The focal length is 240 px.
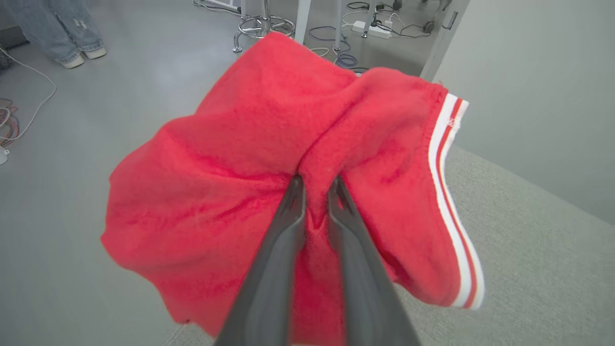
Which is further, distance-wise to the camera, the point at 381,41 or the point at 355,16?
the point at 355,16

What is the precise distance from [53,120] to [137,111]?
13.59 inches

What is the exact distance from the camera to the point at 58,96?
3.371 feet

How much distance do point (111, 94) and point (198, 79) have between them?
0.388 meters

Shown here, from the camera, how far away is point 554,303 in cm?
21.8

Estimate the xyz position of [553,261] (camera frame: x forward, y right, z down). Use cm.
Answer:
(24.8, 27.9, 10.9)

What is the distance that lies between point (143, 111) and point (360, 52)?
1.179 metres

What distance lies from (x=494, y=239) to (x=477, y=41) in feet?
1.269

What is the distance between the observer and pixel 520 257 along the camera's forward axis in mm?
251

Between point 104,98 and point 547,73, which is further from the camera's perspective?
point 104,98

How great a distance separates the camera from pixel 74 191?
72.2cm

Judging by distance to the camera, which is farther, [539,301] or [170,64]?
[170,64]

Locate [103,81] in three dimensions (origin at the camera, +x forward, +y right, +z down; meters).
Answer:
(1.109, -0.993, -0.409)

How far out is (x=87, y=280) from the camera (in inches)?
22.11

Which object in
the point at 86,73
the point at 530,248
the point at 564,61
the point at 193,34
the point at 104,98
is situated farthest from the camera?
the point at 193,34

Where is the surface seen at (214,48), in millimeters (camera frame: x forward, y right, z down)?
(1375, -544, -695)

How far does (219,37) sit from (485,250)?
1696 mm

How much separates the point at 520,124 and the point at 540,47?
0.499 feet

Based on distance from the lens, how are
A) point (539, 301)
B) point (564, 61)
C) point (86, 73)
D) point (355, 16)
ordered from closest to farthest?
1. point (539, 301)
2. point (564, 61)
3. point (86, 73)
4. point (355, 16)

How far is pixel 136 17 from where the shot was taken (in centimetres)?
166.8

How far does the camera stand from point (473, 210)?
0.293 meters

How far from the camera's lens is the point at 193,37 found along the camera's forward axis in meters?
1.466

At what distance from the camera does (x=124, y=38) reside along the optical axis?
4.727 ft
